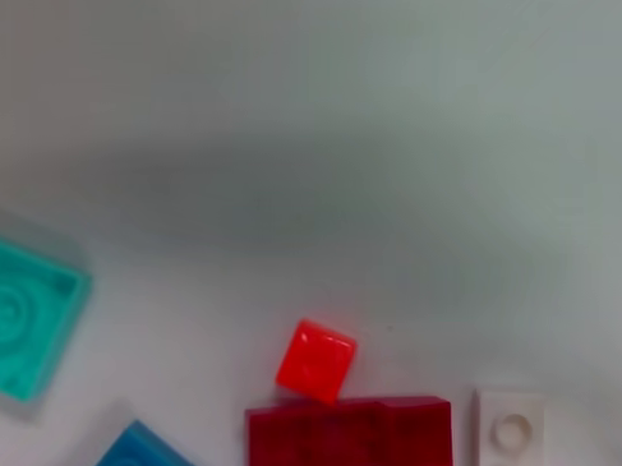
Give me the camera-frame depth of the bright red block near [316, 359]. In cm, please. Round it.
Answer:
Looks like 19 centimeters.
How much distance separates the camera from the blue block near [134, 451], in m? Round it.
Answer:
Roughly 0.19 meters.
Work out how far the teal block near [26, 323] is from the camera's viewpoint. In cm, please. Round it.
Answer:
Approximately 19 centimeters.
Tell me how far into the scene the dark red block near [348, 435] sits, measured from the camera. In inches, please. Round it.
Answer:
7 inches.
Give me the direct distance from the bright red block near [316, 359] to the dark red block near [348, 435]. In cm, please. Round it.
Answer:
Straight line: 2 centimeters.
